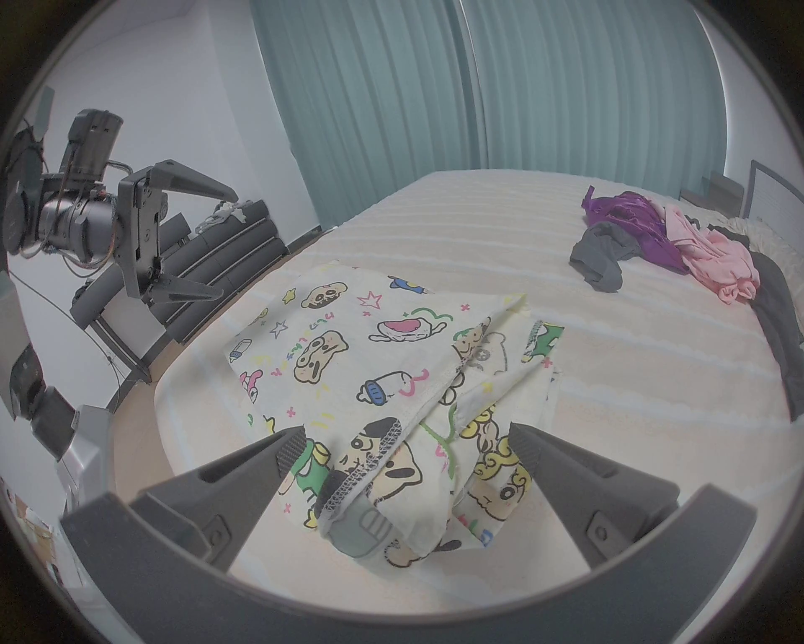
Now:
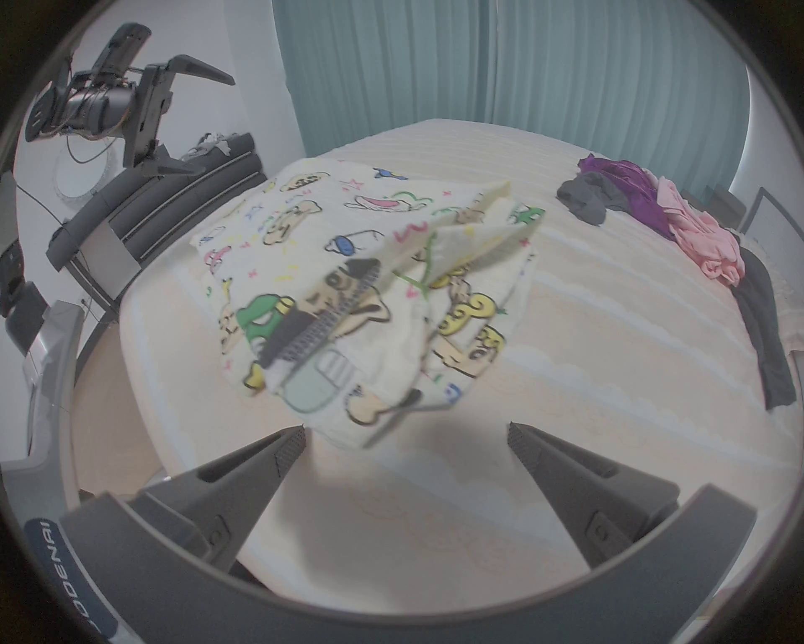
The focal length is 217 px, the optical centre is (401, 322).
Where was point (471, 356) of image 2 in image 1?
[502, 495]
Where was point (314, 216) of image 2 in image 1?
[341, 355]
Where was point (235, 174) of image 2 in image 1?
[253, 240]
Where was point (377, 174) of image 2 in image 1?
[392, 283]
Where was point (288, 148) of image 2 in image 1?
[300, 212]
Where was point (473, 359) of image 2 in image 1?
[504, 499]
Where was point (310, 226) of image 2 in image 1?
[339, 368]
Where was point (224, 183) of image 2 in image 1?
[242, 249]
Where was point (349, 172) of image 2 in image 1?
[366, 283]
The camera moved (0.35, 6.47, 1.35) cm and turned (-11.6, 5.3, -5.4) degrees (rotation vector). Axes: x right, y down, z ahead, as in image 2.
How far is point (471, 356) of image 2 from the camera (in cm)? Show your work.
Match in image 1: (502, 495)
Lens distortion: too large to triangulate
Depth ≈ 10.9 cm
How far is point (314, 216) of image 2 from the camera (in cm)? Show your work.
Match in image 1: (341, 355)
Lens distortion: too large to triangulate
Depth ≈ 13.7 cm
